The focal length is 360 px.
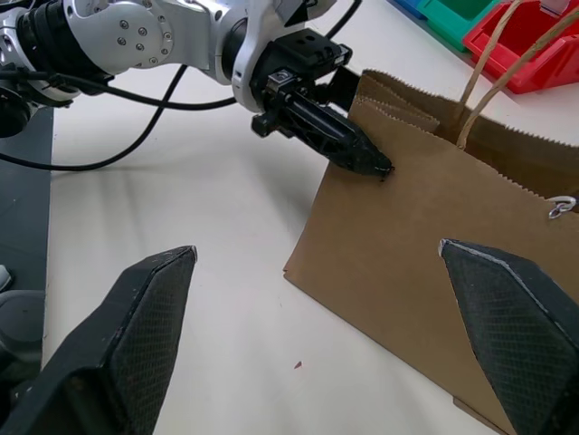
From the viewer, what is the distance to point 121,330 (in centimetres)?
6.1

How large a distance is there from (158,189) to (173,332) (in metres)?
0.266

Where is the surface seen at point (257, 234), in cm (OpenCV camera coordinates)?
(-2.4, 1.5, 31.0)

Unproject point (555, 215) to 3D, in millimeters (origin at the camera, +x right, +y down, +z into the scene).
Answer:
(121, -1, 157)

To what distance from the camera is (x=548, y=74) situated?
0.485 m

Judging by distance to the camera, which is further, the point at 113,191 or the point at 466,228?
the point at 113,191

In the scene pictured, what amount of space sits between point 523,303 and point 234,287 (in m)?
0.230

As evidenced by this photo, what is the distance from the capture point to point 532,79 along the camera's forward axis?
48.2 centimetres

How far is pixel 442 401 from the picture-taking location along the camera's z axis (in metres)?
0.238

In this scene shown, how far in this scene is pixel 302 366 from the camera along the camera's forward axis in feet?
0.805

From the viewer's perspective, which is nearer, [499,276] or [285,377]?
[499,276]

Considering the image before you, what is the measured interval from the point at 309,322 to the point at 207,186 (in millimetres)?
157

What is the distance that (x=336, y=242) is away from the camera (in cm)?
24.7

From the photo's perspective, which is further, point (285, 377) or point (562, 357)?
point (285, 377)

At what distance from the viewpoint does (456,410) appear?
0.773ft

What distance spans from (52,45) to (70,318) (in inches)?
7.51

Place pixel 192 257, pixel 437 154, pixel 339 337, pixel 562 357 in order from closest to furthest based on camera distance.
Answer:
pixel 562 357, pixel 192 257, pixel 437 154, pixel 339 337

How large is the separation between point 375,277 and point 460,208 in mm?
77

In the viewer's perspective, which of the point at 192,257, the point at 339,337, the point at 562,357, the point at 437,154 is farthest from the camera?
the point at 339,337

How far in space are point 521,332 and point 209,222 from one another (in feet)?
0.883

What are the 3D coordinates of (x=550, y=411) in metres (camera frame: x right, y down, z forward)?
(0.047, 0.034, 0.062)

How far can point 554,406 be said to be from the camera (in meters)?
0.062

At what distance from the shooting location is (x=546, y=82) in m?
0.494
